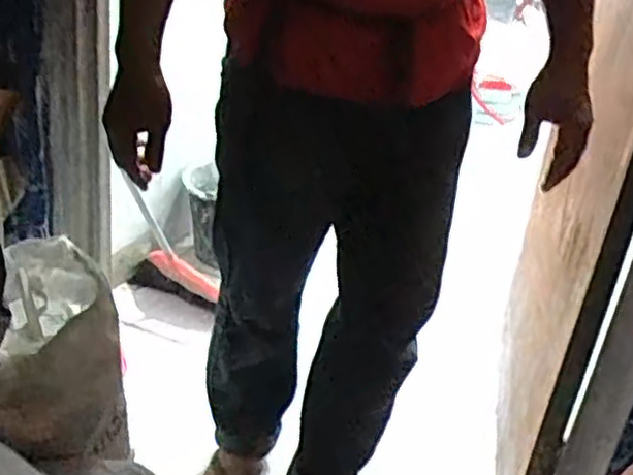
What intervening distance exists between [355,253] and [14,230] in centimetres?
56.8

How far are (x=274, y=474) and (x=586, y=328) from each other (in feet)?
2.042

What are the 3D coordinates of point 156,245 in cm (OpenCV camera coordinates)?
(-40.5, 2.0, 194.8)

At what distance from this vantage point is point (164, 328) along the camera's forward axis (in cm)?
173.2

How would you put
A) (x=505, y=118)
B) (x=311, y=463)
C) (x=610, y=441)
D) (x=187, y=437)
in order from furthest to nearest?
(x=505, y=118)
(x=187, y=437)
(x=311, y=463)
(x=610, y=441)

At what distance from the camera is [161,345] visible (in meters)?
1.730

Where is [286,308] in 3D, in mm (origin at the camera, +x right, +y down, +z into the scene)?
(-48, 112, 1222)

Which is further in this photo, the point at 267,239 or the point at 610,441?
the point at 267,239

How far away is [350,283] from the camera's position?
1.217 metres

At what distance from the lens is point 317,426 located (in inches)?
51.65

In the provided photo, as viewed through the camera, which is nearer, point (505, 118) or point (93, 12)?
point (93, 12)

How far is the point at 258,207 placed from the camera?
1110mm

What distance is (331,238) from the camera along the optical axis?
3.810 feet

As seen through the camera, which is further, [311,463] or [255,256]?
[311,463]

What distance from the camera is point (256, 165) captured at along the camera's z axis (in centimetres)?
105.3

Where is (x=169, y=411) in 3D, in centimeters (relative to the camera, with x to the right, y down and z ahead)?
(-34.3, 40.6, 179.7)

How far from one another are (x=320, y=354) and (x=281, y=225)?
261 mm

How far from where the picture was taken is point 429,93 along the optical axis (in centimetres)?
105.2

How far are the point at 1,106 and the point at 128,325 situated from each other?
0.733 m

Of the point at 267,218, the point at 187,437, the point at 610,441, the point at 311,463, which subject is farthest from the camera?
the point at 187,437

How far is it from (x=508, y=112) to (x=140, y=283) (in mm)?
1531

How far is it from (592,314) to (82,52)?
870 mm

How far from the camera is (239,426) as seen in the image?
136.1 centimetres
